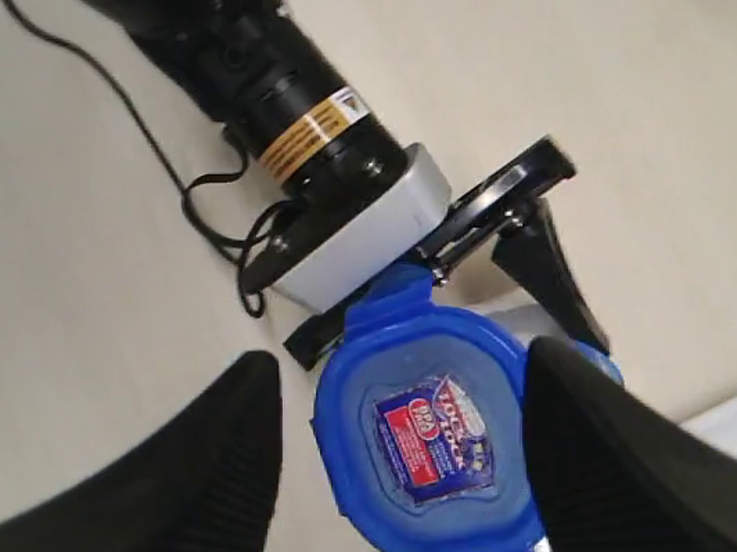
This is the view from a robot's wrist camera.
Ranking the lid at pixel (425, 444) and the surface at (204, 336) by depth, the farther comes out as the surface at (204, 336).
From where the picture was taken, the surface at (172, 324) is about 39.2 cm away.
Weighing the surface at (87, 419) against the surface at (491, 208) for camera distance, the nearer is the surface at (491, 208).
The camera is separated from the surface at (171, 60) by 27.0 cm.
The camera sees the surface at (567, 544) at a depth of 9.9 cm.
The distance of the surface at (171, 60) from the lid at pixel (425, 444) is about 18.4 cm.
The image puts the surface at (351, 62) at a depth of 41.7 cm.
